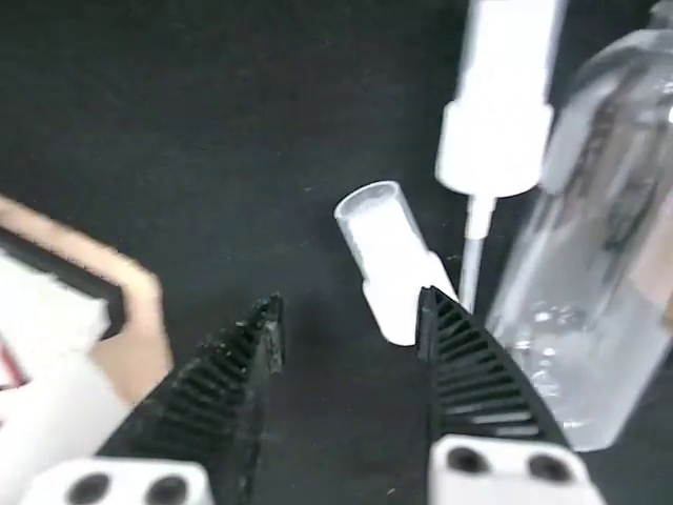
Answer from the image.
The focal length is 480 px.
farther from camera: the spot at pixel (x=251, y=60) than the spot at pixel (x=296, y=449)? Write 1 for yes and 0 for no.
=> 0
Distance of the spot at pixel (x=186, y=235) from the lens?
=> 13.8 cm
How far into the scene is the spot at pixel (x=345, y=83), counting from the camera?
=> 11.9 cm
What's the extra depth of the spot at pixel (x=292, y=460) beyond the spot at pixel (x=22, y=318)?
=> 3.7 cm
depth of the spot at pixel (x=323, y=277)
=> 14.4 cm
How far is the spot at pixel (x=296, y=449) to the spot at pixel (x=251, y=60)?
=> 13.5 cm
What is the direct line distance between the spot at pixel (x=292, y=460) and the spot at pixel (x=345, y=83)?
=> 13.6 cm
